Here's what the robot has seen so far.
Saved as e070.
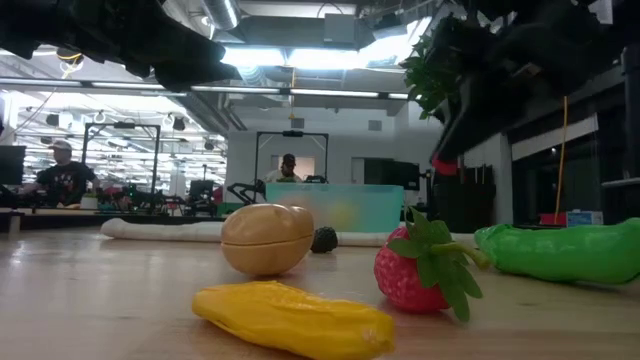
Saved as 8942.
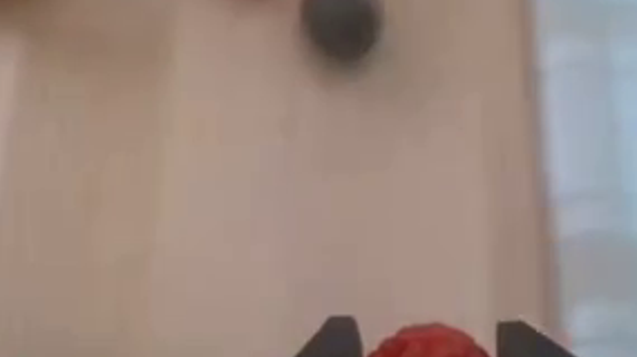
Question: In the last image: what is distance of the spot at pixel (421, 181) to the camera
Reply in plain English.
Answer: The spot at pixel (421, 181) appears at a camera distance of 0.22m.

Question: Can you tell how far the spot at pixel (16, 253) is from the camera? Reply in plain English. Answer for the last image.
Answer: The spot at pixel (16, 253) lies at roughly 0.21m from the camera.

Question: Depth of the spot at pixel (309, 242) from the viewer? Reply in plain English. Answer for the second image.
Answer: Measured from the camera, the spot at pixel (309, 242) is 0.21m away.

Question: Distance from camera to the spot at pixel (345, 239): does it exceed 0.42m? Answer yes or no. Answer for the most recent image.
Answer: No

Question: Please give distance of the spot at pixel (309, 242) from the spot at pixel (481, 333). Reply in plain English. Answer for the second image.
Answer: The distance of the spot at pixel (309, 242) from the spot at pixel (481, 333) is about 0.06m.

